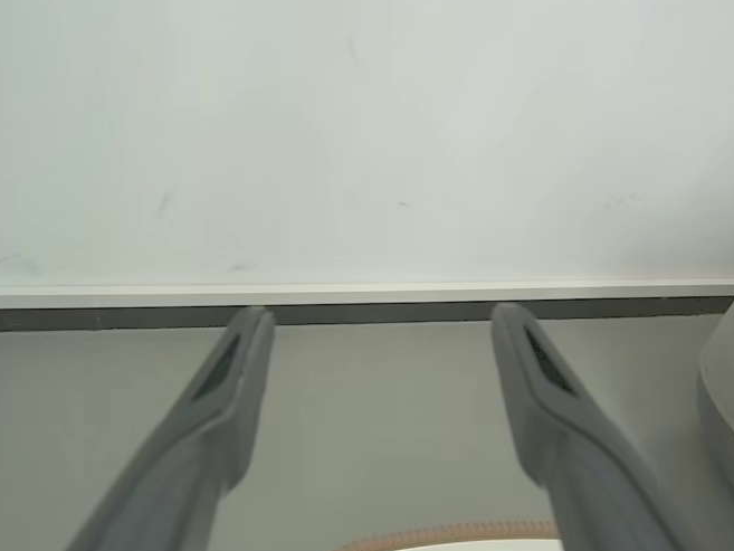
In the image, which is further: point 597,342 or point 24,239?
point 597,342

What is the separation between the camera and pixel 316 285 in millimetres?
727

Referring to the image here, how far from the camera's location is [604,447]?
0.074 metres

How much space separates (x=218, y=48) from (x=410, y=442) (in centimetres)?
47.3

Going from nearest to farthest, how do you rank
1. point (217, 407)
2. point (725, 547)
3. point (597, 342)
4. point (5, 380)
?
point (217, 407) → point (725, 547) → point (5, 380) → point (597, 342)

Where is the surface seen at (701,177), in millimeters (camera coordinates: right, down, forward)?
(433, -127, 695)

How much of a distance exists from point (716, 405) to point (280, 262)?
1.734 ft

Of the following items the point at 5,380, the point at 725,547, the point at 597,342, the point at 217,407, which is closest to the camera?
the point at 217,407

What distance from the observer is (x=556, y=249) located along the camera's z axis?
74.3 cm

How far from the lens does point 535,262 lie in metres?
0.751

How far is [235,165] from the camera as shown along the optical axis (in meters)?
0.607

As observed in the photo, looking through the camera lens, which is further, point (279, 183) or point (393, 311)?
point (393, 311)

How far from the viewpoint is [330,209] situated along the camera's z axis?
2.159 feet

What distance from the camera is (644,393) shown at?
2.375ft

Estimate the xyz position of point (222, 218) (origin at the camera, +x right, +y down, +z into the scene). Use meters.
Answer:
(-0.169, -0.067, 0.645)

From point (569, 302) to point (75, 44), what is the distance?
0.696m

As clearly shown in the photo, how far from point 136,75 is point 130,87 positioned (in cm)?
1.5

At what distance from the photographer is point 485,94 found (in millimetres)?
591

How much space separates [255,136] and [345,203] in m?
0.132

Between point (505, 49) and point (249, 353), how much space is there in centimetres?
55.4

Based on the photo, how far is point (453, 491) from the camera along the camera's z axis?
23.47 inches

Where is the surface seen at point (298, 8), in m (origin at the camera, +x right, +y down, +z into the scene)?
(-0.064, -0.252, 0.514)

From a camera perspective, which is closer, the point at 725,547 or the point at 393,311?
the point at 725,547
